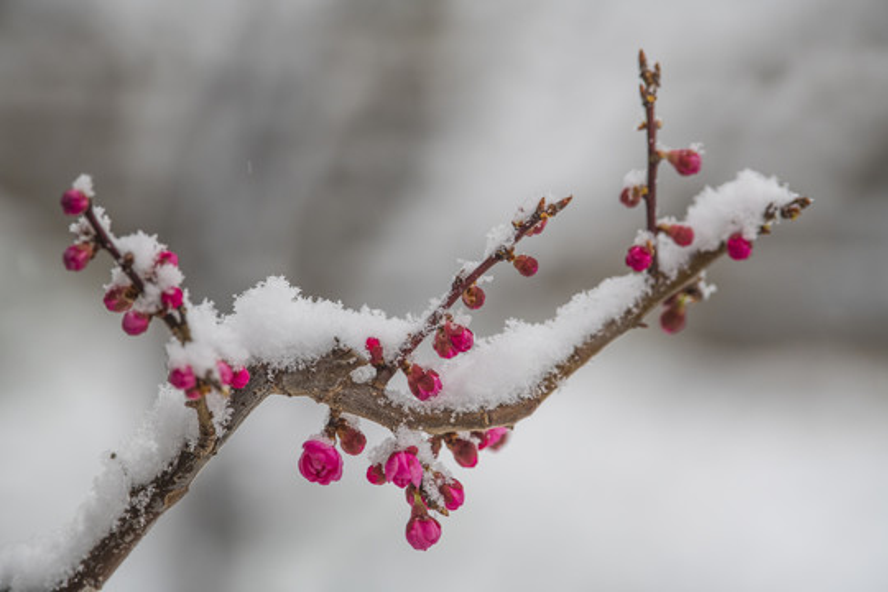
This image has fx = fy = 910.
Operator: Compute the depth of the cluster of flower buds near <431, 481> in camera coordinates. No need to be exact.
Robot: approximately 228 mm
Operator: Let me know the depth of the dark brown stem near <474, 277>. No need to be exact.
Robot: approximately 217 mm
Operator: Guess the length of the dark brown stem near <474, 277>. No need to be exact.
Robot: approximately 61 mm
